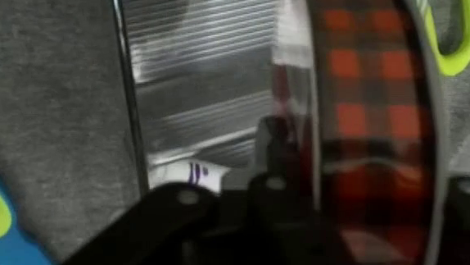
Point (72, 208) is 0 inches above the work surface.
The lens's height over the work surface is 9 inches.
